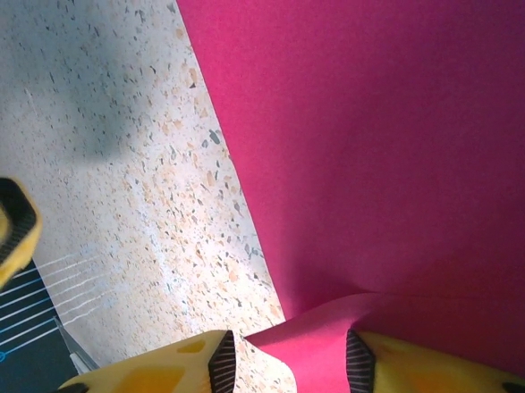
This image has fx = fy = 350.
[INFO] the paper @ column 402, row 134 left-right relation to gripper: Right.
